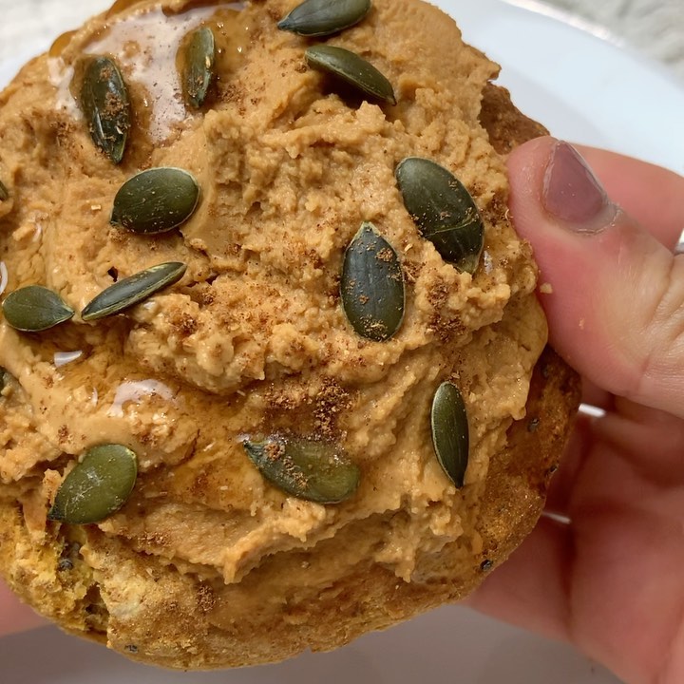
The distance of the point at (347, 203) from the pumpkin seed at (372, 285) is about 10 mm.
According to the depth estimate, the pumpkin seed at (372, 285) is 136 mm from the camera.
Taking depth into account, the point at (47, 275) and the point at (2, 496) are 27 mm apart.
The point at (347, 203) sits 138 mm from the camera.
